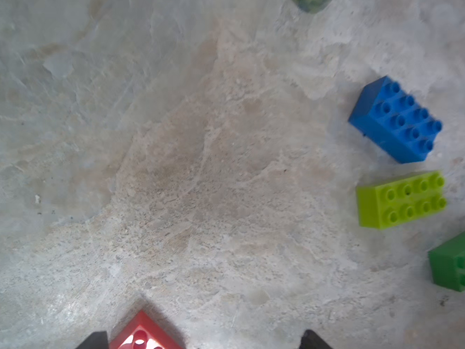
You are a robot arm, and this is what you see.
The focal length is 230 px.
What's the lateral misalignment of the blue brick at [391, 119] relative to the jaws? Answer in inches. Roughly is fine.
right by 5
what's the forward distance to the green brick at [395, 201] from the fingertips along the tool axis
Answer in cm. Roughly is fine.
10
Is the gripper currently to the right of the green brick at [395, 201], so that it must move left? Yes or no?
no
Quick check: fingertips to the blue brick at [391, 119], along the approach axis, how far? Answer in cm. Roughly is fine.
12
